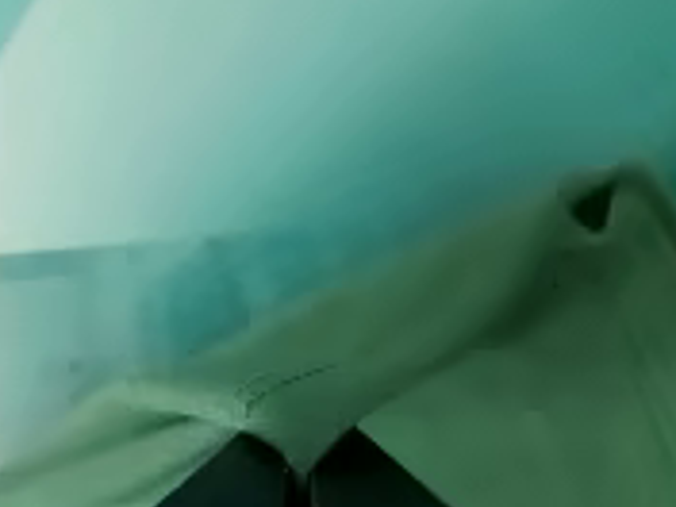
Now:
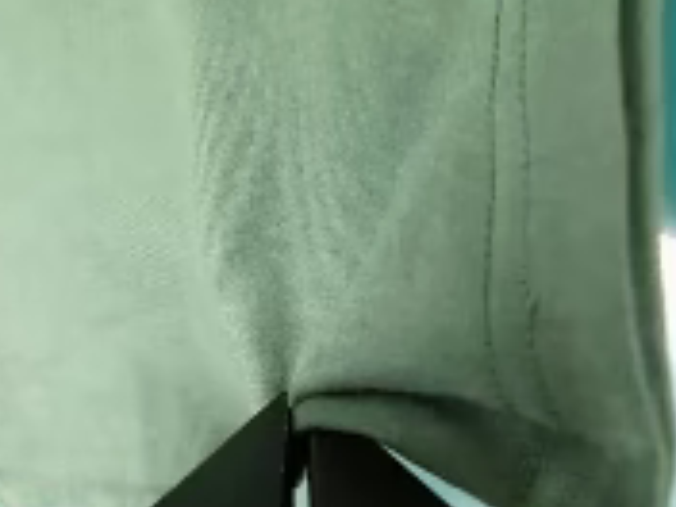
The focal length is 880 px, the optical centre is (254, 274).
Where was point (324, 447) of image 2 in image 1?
on the gripper
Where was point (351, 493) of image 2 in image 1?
on the gripper
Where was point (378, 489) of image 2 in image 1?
on the gripper
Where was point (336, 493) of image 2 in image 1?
on the gripper
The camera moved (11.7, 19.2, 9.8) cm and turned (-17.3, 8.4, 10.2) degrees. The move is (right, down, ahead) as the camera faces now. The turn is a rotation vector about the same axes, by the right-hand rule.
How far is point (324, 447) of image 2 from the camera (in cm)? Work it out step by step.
Same point in image 1: it moves with the camera, so can't triangulate
Estimated depth ≈ 14.0 cm
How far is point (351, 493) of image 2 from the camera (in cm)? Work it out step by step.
Same point in image 1: it moves with the camera, so can't triangulate
Estimated depth ≈ 12.2 cm
